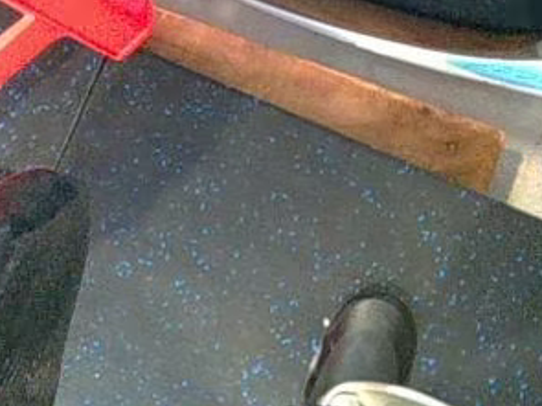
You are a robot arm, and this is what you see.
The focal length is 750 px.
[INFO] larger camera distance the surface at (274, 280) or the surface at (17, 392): The surface at (274, 280)
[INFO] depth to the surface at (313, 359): 63.7 centimeters
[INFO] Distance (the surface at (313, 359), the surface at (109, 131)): 26.1 centimeters
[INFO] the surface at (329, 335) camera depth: 61.9 centimeters
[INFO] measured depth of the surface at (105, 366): 66.0 centimeters
